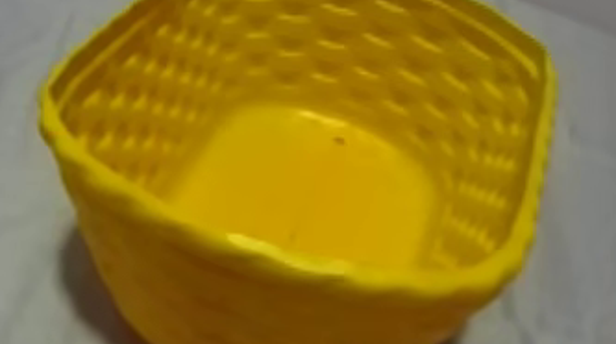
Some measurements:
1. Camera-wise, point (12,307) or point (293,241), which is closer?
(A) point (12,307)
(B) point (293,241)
(A) point (12,307)
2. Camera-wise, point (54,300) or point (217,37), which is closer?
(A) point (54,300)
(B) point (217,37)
(A) point (54,300)
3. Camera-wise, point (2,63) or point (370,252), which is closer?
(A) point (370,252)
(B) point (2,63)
(A) point (370,252)
